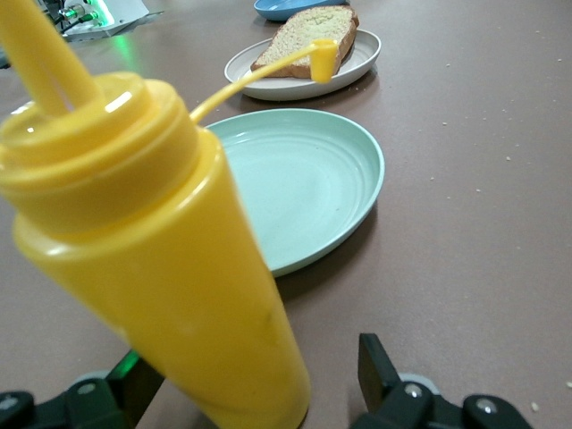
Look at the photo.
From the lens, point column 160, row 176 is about 61 mm away.
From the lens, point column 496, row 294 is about 186 mm away.
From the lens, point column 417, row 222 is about 234 mm away.
